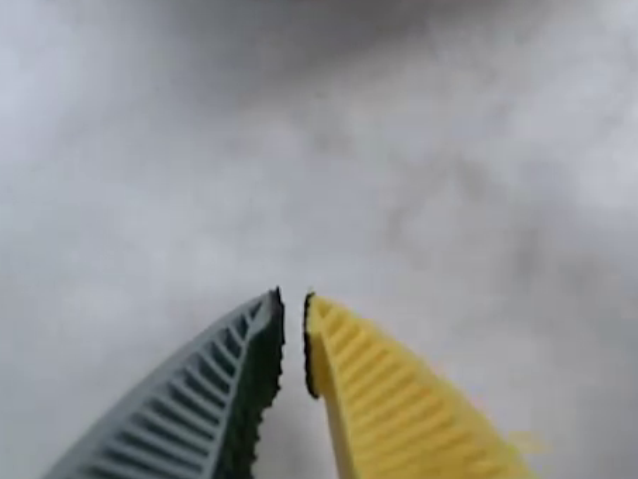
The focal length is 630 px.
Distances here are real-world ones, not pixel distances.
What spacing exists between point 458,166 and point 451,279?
0.028 metres

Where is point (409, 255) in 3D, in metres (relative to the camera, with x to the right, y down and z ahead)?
(0.022, 0.004, 0.154)

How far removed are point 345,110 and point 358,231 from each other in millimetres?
33

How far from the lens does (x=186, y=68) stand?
0.585 ft

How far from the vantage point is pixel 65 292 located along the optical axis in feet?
0.562

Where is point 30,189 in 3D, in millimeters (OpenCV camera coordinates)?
(-81, -14, 181)

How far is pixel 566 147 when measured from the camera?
0.494 feet

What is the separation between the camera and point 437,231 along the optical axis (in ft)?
0.503

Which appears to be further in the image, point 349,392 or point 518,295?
point 518,295

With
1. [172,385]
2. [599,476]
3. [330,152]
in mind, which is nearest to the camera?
[172,385]

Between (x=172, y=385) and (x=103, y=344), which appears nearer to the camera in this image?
(x=172, y=385)

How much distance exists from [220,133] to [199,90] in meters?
0.015

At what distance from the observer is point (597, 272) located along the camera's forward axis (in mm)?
144

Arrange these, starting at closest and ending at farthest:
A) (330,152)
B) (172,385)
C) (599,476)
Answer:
(172,385) → (599,476) → (330,152)

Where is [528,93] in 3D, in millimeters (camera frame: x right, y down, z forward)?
(52, -36, 155)

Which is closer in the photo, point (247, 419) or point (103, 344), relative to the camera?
point (247, 419)

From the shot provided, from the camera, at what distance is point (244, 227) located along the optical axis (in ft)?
0.539

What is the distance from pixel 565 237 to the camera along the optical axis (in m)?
0.147

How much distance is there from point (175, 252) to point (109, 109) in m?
0.048

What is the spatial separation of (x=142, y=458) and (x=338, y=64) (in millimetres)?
115

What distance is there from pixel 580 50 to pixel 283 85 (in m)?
0.076

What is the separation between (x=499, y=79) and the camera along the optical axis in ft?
0.517

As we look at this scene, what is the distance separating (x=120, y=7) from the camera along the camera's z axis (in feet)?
0.616
